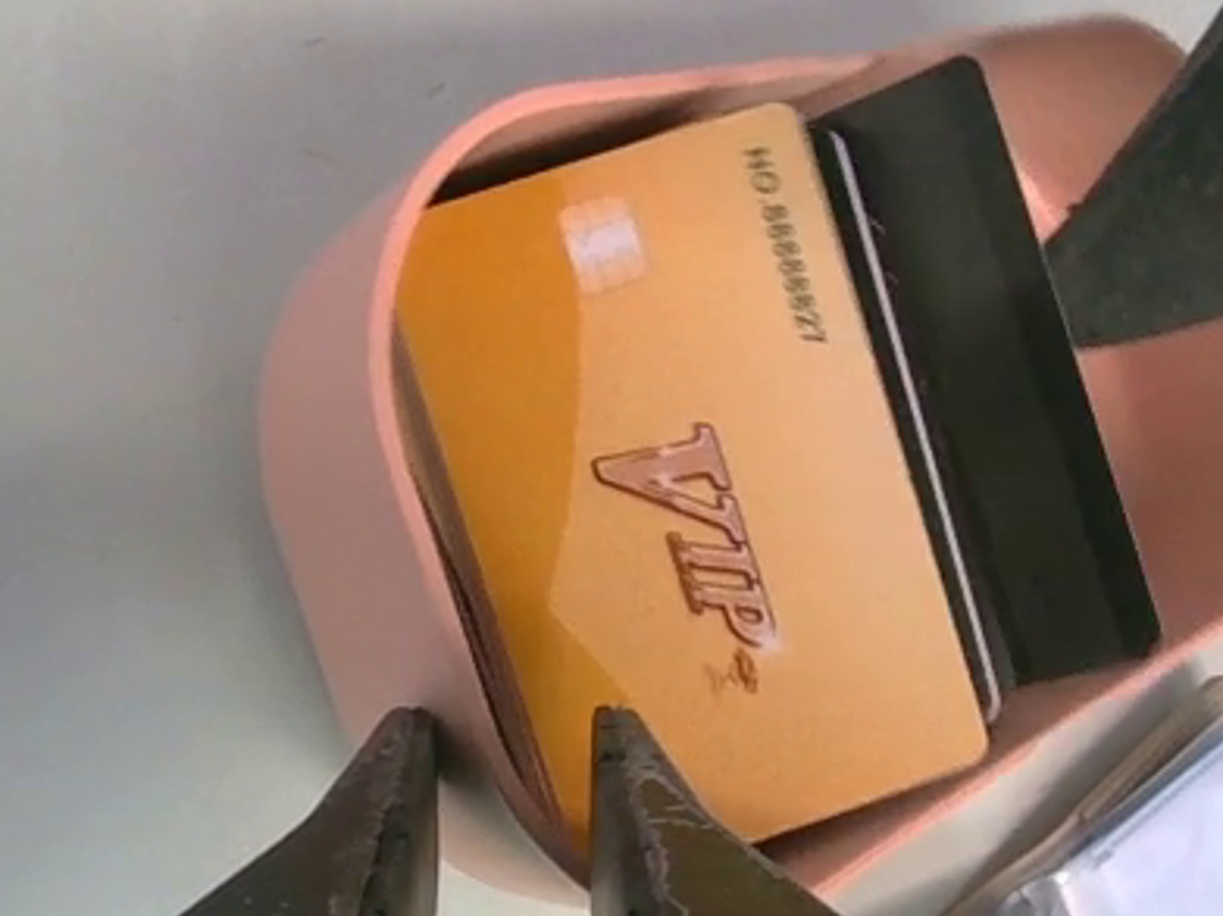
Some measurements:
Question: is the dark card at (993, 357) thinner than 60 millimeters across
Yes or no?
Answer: Yes.

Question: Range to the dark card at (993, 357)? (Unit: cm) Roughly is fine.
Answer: 18 centimeters or so.

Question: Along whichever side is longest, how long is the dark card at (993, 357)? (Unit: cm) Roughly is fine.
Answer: It measures roughly 8 centimeters.

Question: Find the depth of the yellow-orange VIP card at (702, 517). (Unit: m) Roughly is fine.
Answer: 0.17 meters, roughly.

